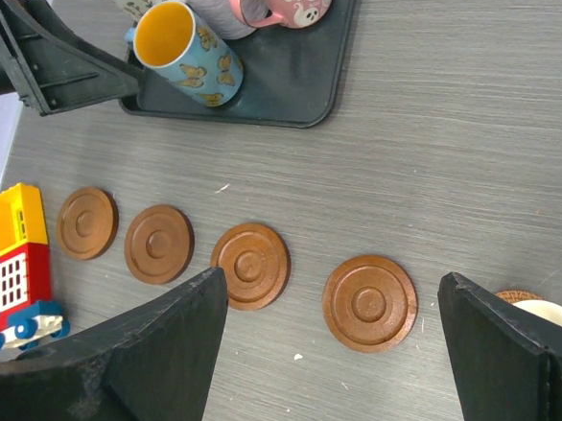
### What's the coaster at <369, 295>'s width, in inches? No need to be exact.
4 in

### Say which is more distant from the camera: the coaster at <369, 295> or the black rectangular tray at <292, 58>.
the black rectangular tray

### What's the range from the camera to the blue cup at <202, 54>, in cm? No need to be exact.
48 cm

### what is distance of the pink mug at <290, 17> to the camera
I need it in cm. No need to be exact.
53 cm

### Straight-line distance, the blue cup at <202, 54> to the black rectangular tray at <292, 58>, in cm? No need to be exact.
12 cm

